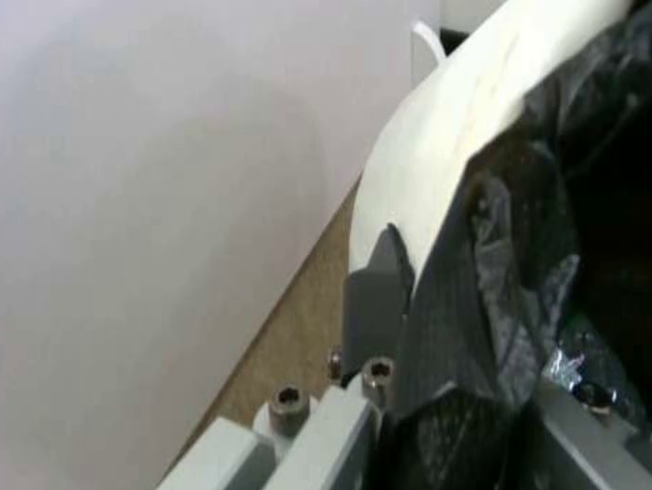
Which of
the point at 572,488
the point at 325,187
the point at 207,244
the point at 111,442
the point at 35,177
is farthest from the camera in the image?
the point at 325,187

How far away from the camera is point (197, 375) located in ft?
1.44

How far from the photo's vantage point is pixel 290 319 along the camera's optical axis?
53.4 cm

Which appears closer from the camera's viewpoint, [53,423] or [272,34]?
[53,423]

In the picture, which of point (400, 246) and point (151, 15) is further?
point (151, 15)

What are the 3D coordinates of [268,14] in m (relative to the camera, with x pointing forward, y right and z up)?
(0.415, -0.049, 0.153)

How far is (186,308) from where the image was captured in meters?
0.41

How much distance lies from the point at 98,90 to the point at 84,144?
0.03 metres

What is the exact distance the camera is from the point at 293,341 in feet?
1.70

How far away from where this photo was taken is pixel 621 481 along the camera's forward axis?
0.269ft

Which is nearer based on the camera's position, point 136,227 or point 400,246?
point 400,246

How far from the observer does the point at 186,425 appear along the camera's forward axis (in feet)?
1.44

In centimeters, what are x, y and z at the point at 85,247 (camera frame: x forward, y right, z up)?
(31.7, -15.8, -0.2)

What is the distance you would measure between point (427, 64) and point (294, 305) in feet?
1.12

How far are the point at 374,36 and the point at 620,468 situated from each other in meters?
0.55

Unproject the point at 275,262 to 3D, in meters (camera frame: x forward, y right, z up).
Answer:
(0.505, -0.054, -0.015)

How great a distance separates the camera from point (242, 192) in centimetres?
43.4

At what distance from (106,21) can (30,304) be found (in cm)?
13.8

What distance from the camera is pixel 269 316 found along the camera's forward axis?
534 mm

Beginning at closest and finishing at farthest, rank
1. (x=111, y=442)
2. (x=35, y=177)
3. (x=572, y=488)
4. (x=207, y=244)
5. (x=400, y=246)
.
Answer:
(x=572, y=488) → (x=400, y=246) → (x=35, y=177) → (x=111, y=442) → (x=207, y=244)

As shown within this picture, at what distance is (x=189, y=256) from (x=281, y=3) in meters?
0.19

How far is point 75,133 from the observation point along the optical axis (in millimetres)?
295

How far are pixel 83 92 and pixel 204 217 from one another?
0.13 metres
